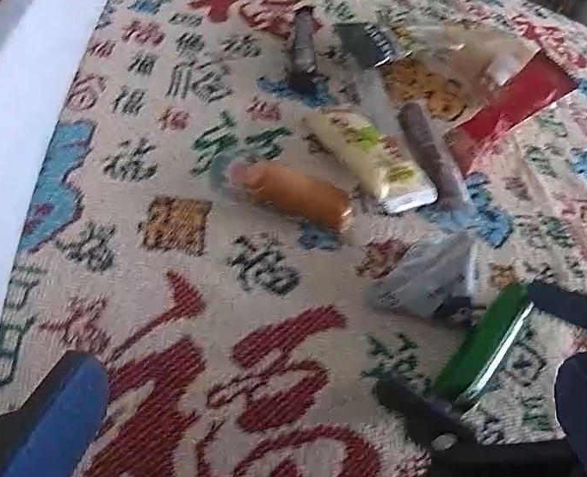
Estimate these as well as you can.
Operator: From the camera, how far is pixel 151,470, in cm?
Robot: Roughly 18.2 cm
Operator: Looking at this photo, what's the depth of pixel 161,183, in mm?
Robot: Roughly 273 mm
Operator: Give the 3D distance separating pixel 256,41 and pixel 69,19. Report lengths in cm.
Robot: Roughly 16.7 cm
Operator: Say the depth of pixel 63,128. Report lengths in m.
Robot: Roughly 0.279 m
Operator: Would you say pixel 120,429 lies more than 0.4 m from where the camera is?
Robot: No
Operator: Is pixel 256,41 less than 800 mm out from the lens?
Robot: Yes
